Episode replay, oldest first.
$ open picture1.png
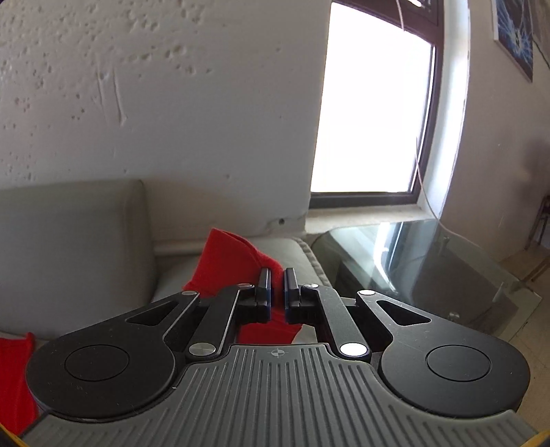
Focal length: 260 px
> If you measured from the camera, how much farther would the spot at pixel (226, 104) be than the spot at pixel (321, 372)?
363 mm
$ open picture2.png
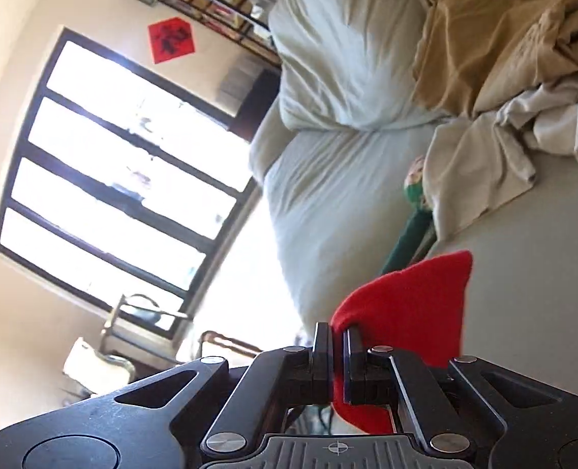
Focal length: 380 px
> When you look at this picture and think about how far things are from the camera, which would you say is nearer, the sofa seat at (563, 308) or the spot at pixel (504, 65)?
the sofa seat at (563, 308)
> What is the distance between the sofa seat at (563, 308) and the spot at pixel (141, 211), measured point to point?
3326 mm
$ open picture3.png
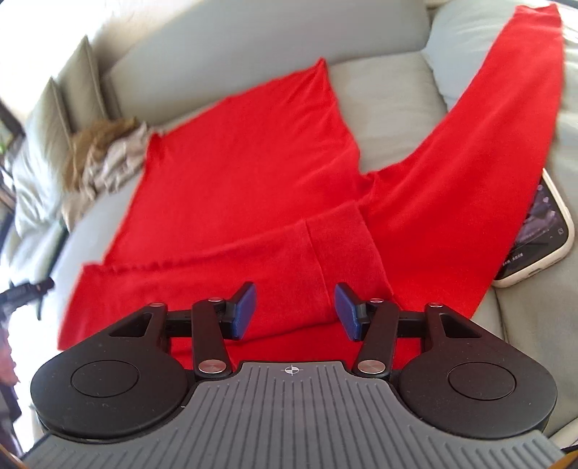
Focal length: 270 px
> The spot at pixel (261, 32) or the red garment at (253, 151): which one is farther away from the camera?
the spot at pixel (261, 32)
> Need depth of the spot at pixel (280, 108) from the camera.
382 mm
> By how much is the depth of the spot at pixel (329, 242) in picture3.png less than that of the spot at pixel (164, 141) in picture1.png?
207 mm
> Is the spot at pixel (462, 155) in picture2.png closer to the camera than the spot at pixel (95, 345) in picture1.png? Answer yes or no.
no
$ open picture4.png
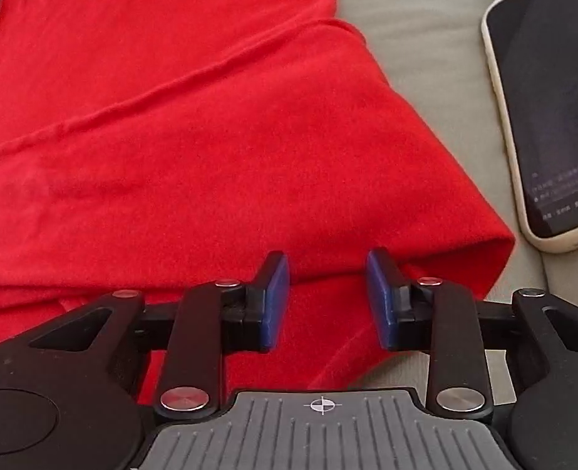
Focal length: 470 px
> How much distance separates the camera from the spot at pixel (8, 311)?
204 mm
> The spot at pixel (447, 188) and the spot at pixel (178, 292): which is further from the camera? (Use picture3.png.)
the spot at pixel (178, 292)
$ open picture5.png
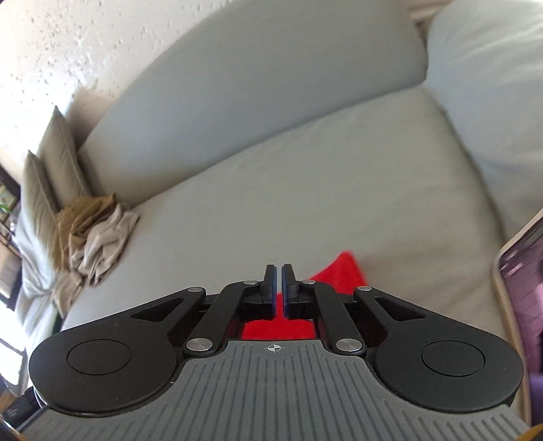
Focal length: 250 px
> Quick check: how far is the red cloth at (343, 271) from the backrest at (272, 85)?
315 mm
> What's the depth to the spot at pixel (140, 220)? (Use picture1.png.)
377 mm
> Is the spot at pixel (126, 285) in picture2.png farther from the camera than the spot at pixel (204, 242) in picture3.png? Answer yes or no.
yes
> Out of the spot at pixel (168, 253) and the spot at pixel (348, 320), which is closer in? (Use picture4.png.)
the spot at pixel (348, 320)
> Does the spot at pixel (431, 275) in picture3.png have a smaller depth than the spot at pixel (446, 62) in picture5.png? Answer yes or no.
yes
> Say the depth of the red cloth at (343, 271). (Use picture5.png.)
144 mm
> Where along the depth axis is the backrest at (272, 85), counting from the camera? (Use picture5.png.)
351 mm
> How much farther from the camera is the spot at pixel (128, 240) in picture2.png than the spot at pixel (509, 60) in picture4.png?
3025 mm
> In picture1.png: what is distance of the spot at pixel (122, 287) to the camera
331 mm
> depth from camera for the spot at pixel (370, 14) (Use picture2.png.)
463 mm
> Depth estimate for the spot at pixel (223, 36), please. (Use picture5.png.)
335 mm
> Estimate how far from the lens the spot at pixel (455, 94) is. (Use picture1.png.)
637 mm
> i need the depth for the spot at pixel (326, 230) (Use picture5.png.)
199 mm
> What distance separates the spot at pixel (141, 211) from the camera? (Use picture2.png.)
3172 mm
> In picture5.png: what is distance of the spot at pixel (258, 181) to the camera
302 mm
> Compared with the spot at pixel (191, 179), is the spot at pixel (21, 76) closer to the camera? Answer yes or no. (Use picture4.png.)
no
